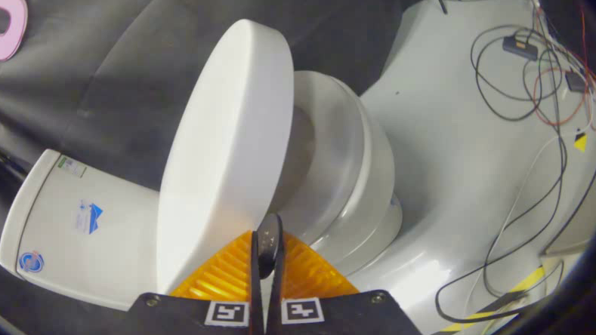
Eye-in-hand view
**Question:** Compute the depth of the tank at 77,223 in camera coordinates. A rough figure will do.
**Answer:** Looking through the camera, the tank at 77,223 is about 12 in away.

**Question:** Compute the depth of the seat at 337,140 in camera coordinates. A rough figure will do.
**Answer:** Looking through the camera, the seat at 337,140 is about 10 in away.

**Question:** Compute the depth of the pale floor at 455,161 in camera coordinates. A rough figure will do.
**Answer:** Looking through the camera, the pale floor at 455,161 is about 20 in away.

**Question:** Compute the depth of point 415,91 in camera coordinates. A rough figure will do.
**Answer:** Looking through the camera, point 415,91 is about 26 in away.

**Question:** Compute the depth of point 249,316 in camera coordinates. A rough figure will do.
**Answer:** Looking through the camera, point 249,316 is about 3 in away.

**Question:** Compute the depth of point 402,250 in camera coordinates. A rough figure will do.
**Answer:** Looking through the camera, point 402,250 is about 20 in away.

